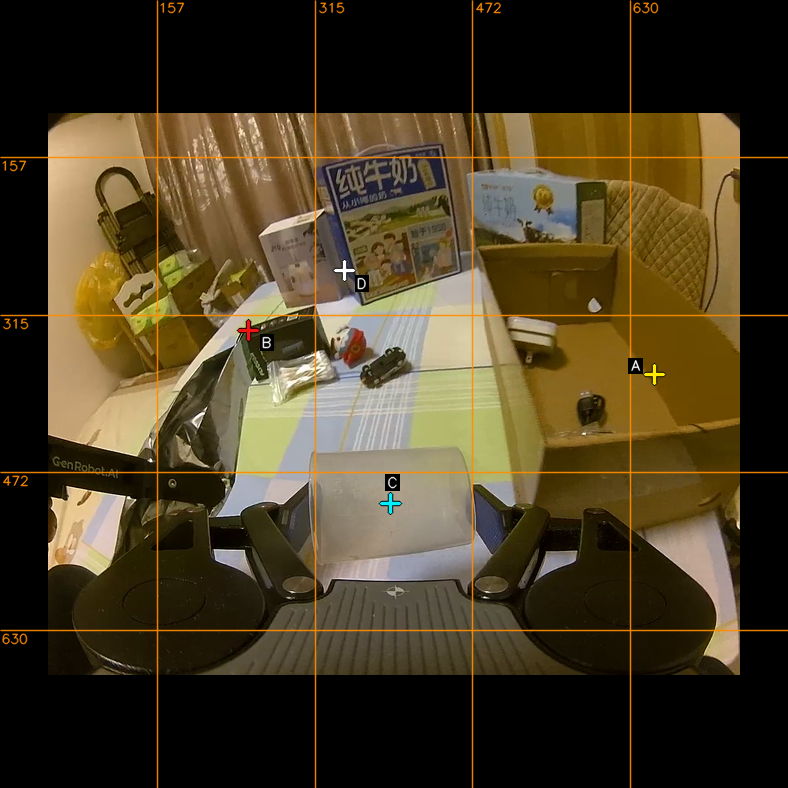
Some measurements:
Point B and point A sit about 0.572 metres from each other.
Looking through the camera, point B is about 0.465 metres away.
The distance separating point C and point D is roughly 0.585 metres.
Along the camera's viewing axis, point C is 0.122 metres out.
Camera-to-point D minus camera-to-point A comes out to 0.308 metres.
